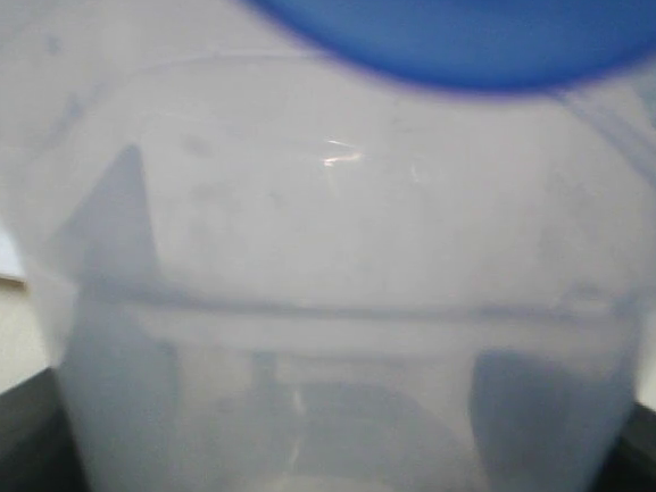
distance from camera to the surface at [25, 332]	25.1 centimetres
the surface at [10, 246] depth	29.3 centimetres
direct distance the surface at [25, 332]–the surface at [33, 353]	1.5 centimetres
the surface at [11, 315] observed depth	25.9 centimetres
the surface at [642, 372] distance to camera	25.1 centimetres
